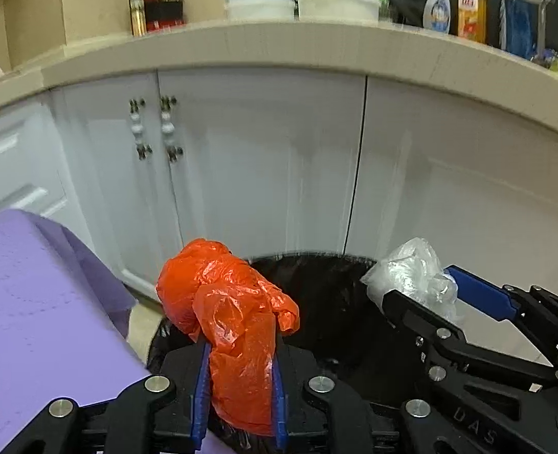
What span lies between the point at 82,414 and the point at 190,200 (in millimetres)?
559

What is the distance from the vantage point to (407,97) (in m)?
0.342

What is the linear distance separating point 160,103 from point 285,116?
217 mm

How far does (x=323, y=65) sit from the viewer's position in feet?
1.117

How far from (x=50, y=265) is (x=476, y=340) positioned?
61.2 cm

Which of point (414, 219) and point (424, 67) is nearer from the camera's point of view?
point (424, 67)

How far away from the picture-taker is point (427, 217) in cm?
40.8

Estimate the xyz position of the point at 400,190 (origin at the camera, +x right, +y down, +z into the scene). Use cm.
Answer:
(16.8, -5.1, 41.0)

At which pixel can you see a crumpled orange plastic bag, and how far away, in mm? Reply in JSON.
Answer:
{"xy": [235, 325], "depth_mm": 102}

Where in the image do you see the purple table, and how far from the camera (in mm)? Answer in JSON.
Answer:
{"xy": [36, 305], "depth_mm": 175}

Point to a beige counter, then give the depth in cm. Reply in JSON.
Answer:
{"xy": [291, 44], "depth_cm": 33.9}

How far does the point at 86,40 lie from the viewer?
0.698 m

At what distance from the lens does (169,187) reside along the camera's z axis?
597 mm

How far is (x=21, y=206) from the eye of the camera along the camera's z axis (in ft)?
2.018

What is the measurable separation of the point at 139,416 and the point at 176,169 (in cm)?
55.2

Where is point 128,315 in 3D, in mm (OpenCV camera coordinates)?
(-299, 176, 563)

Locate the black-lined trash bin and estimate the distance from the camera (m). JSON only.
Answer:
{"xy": [322, 295], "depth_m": 0.362}

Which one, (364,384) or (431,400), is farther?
(364,384)

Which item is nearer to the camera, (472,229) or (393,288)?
(393,288)

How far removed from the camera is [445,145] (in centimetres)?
34.9

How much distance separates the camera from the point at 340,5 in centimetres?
48.3
